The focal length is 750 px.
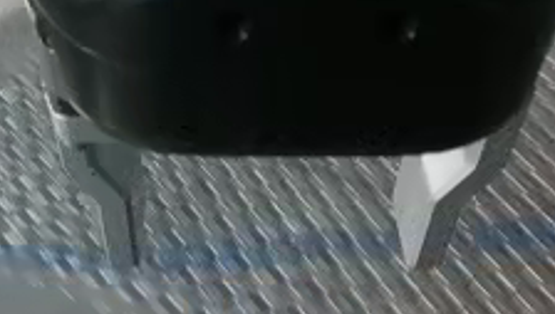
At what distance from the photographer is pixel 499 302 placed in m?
0.37

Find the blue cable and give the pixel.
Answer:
[303,248]

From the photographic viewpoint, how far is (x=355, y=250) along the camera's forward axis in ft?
1.28

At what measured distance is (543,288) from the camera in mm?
378

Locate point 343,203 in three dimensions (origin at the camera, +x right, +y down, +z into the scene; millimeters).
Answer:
(36, 26, 416)

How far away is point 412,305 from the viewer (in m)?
0.37

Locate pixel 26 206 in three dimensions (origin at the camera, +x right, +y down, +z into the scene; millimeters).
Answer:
(-139, 27, 408)

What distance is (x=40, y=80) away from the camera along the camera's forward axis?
1.611 feet

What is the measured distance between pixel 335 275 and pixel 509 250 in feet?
0.30

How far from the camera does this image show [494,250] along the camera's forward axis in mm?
394

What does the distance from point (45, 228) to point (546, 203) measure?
0.887 ft

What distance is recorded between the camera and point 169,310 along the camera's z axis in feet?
1.18

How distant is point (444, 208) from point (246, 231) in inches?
9.92

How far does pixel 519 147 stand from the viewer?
45.2 cm

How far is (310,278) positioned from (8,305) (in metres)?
0.15

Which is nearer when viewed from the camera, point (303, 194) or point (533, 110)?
point (303, 194)
